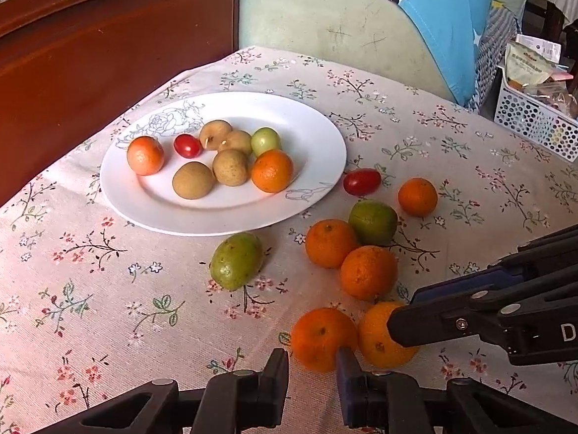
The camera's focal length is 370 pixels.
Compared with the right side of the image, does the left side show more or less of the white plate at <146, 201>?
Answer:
More.
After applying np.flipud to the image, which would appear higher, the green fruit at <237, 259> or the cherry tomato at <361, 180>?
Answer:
The green fruit.
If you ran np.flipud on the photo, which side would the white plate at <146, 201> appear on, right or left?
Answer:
Left.
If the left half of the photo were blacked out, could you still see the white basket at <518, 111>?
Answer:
Yes.
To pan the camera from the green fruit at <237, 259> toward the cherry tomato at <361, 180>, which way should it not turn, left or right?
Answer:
Left.
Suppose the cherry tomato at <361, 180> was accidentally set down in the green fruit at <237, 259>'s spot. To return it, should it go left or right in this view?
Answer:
Right.
